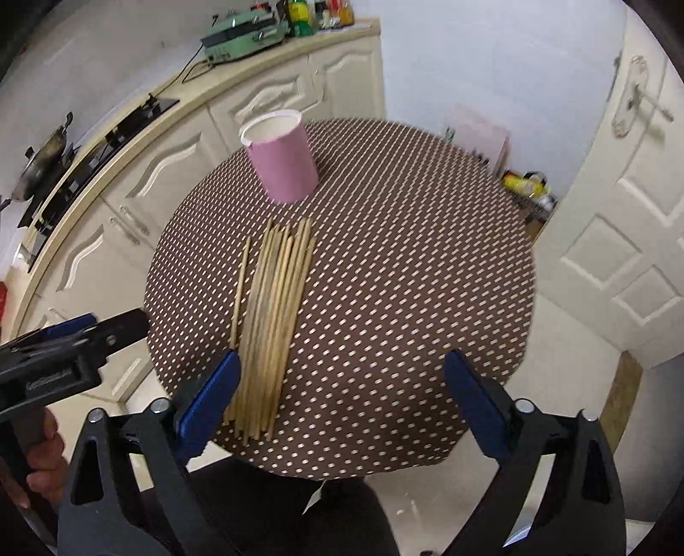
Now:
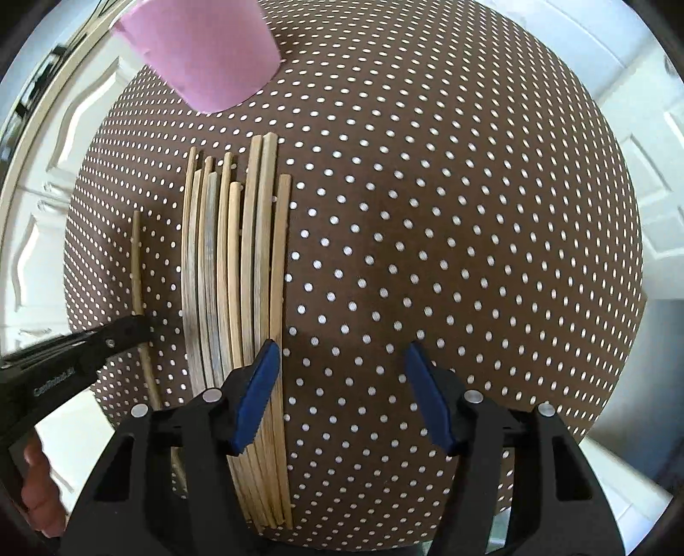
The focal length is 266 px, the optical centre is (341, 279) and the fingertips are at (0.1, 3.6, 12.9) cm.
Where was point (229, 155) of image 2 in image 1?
[288, 225]
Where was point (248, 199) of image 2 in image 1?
[295, 244]
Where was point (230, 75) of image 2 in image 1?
[299, 185]
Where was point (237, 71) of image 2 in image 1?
[302, 184]
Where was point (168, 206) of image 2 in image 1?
[250, 243]
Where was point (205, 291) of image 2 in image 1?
[263, 293]
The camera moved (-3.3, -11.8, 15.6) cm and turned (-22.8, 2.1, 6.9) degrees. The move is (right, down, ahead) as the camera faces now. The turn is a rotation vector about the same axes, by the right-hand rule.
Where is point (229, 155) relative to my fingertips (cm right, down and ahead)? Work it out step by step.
In image 1: (288, 225)
Lens distortion: too large to triangulate
Depth ≈ 12.4 cm
Right of the camera ≈ -6.1 cm
Down from the camera ≈ -6.8 cm
Offset = (right, down, depth) − fingertips = (-6.1, -6.8, 12.4) − (0.1, 3.6, 12.9) = (-6.2, -10.4, -0.5) cm
Between the fingers? no
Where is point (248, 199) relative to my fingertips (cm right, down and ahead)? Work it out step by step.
In image 1: (295, 244)
Lens distortion: small
Corrected for the turn = (295, 244) rotated by (22.8, -2.1, -6.9) degrees = (266, 131)
Parallax in y = 131 − 199 = -68 px
Pixels from centre = 131 − 279 = -148 px
Depth = (focal length × move down − pixels from centre × move ahead) ÷ parallax = (266 × (-11.8) − (-148) × 15.6) ÷ (-68) = (-3138.8 − (-2308.8)) ÷ (-68) = -830 ÷ (-68) = 12.2 cm
Right of the camera ≈ -4.7 cm
Down from the camera ≈ -4.0 cm
Offset = (right, down, depth) − fingertips = (-4.7, -4.0, 12.2) − (0.1, 3.6, 12.9) = (-4.8, -7.6, -0.7) cm
Between the fingers? no
